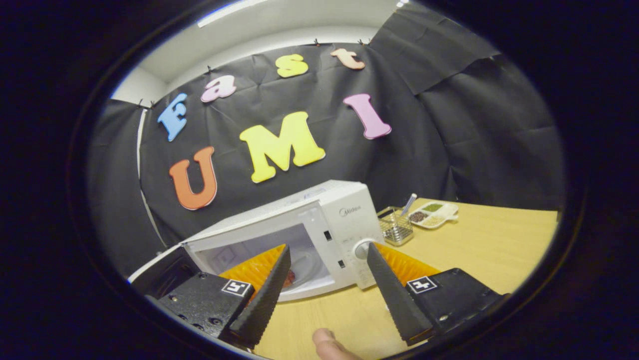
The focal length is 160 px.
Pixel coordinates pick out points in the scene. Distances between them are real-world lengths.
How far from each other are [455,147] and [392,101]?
493mm

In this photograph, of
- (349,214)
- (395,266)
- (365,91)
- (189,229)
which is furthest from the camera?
(365,91)

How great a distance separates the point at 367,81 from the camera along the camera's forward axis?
2.421ft

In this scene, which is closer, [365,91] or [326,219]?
[326,219]

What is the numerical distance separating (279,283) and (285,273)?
2.1 centimetres

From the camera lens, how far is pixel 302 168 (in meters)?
0.701

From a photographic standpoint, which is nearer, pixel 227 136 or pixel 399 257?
pixel 399 257

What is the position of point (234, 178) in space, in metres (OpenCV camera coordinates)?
(-0.403, -0.024, 0.660)

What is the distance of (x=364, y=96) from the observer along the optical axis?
73.0cm

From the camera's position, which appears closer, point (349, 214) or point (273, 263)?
point (273, 263)

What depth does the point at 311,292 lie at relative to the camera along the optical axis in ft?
0.909

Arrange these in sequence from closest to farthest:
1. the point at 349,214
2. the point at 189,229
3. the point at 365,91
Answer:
the point at 349,214
the point at 189,229
the point at 365,91

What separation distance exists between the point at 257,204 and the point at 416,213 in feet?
2.184

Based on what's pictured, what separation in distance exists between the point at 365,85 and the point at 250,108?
2.164 feet

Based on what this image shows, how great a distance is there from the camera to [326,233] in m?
0.273

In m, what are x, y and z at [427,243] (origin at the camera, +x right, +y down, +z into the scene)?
(0.294, 0.189, 0.342)

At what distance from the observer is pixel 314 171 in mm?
705

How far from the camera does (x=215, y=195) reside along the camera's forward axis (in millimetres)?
632

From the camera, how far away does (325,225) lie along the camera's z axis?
0.270 meters

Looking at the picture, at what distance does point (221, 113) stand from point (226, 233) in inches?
30.22

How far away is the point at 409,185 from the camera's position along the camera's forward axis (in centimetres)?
75.0

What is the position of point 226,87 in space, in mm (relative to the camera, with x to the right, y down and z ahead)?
(-570, -646, 656)

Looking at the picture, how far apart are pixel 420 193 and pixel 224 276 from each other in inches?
36.02
